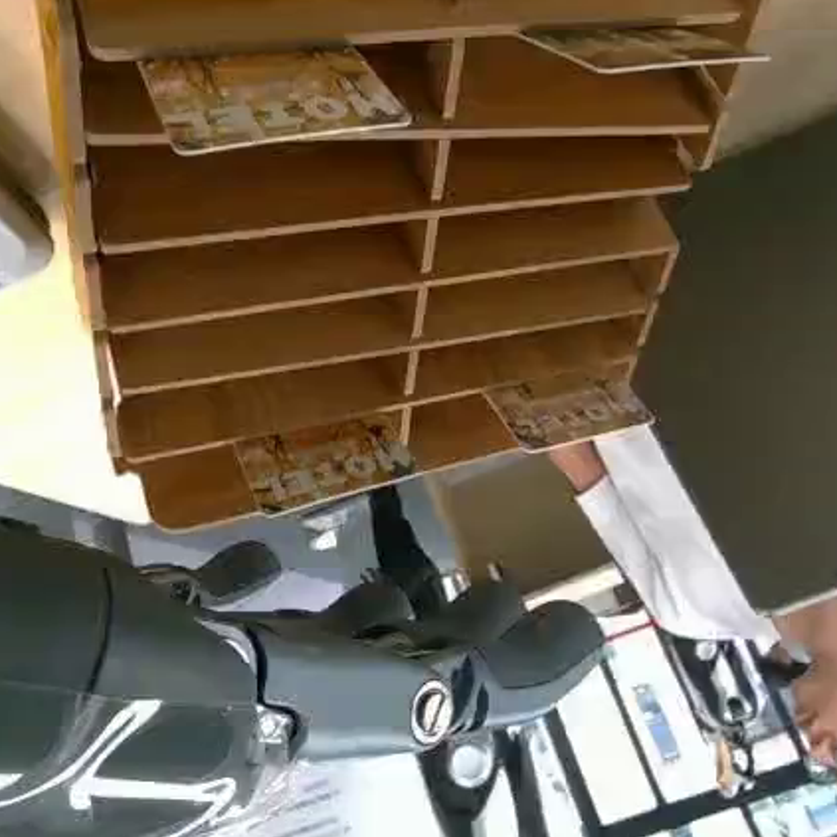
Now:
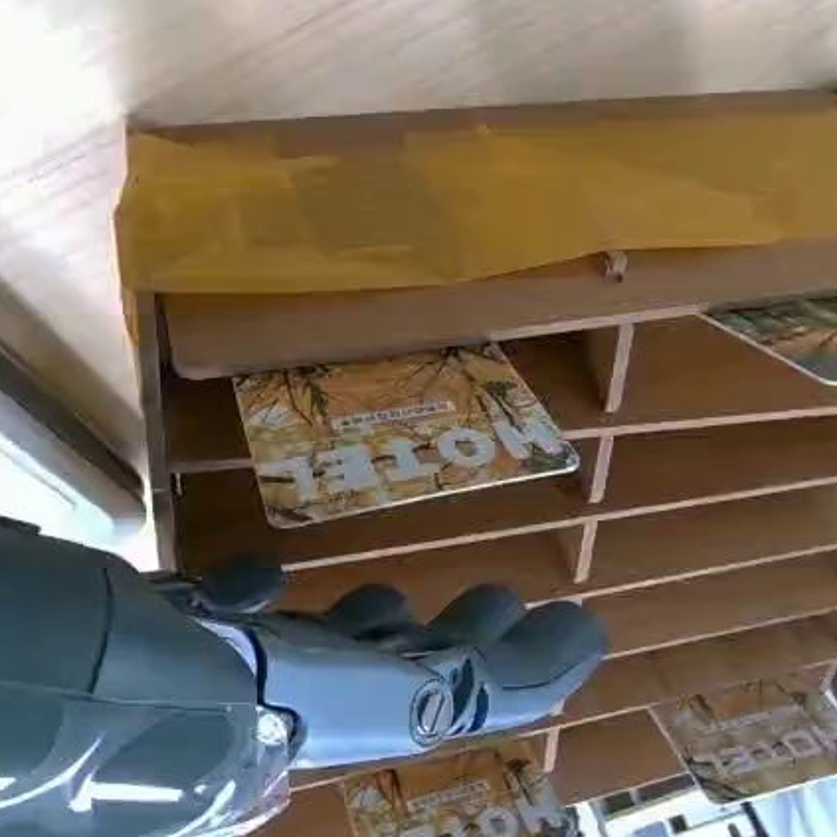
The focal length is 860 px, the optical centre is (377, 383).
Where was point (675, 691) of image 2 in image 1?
[504, 378]
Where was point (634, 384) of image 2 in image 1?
[466, 96]
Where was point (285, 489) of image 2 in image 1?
[186, 131]
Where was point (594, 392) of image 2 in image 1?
[433, 105]
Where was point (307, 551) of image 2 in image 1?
[202, 228]
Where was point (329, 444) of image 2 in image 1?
[218, 104]
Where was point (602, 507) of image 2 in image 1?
[442, 204]
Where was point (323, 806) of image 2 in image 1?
[219, 461]
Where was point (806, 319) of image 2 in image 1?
[602, 41]
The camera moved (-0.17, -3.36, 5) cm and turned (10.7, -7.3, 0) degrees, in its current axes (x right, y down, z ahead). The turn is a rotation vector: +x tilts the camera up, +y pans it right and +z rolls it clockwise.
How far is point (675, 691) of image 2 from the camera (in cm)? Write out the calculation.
In image 1: (504, 378)
Lens distortion: small
Corrected for the turn = (504, 378) rotated by (-10.7, 7.3, 0) degrees = (622, 543)
Disparity in y = 543 - 691 = -148 px
Pixels from centre = 543 - 383 = 160 px
Depth = (focal length · move down - pixels from centre · move ahead) / disparity = (860 · (-3.36) - 160 · 5) / (-148) = (-2889.6 - 800) / (-148) = -3689.6 / (-148) = 24.9 cm
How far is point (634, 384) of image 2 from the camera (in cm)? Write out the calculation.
In image 1: (466, 96)
Lens distortion: small
Corrected for the turn = (466, 96) rotated by (-10.7, 7.3, 0) degrees = (573, 262)
Disparity in y = 262 - 384 = -122 px
Pixels from centre = 262 - 383 = -121 px
Depth = (focal length · move down - pixels from centre · move ahead) / disparity = (860 · (-3.36) - (-121) · 5) / (-122) = (-2889.6 - (-605)) / (-122) = -2284.6 / (-122) = 18.7 cm
